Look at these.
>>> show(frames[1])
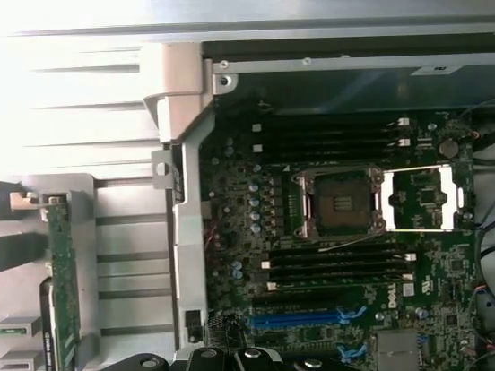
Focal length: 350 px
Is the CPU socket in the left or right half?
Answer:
Right
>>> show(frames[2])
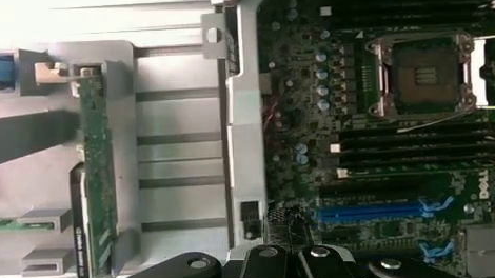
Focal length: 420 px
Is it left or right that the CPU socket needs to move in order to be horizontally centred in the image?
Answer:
Left
